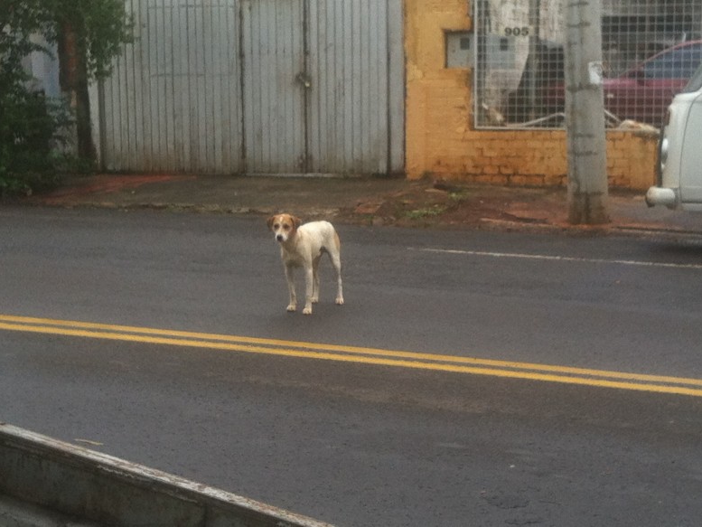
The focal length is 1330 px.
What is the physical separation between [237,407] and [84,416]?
80 centimetres

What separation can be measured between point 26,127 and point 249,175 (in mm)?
3316

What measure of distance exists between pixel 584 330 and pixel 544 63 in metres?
9.31

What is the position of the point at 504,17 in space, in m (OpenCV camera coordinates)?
(2.06, -3.29, 17.87)

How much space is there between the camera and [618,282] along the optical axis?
10921 millimetres

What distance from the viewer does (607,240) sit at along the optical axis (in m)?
13.7

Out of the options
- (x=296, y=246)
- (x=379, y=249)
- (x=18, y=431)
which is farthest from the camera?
(x=379, y=249)

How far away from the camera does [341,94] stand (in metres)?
19.0

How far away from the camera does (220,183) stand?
18.9 meters

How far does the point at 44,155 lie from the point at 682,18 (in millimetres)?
8817

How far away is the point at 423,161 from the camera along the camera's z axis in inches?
730

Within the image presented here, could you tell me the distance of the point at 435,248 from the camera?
13.0 meters

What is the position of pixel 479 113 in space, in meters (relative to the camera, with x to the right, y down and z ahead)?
(1.76, -2.05, 18.25)

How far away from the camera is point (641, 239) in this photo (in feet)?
45.3

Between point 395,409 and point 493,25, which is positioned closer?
point 395,409

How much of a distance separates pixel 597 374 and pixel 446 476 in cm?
204

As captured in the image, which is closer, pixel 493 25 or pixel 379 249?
pixel 379 249

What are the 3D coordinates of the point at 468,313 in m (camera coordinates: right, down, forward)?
(0.85, 0.36, 9.62)

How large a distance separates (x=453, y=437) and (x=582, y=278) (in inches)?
193

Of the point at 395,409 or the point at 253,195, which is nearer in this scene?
the point at 395,409

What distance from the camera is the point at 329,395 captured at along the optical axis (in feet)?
24.0

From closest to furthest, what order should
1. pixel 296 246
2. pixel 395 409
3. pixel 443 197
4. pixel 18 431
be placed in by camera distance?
pixel 18 431, pixel 395 409, pixel 296 246, pixel 443 197

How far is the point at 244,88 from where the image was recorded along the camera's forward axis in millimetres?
19626
